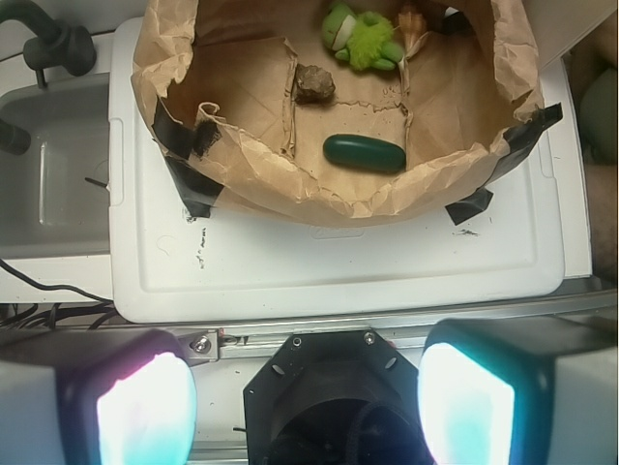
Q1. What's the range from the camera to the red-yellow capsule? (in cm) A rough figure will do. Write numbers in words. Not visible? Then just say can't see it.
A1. can't see it

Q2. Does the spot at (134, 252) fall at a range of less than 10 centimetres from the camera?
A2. No

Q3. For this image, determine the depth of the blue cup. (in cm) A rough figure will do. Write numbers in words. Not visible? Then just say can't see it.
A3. can't see it

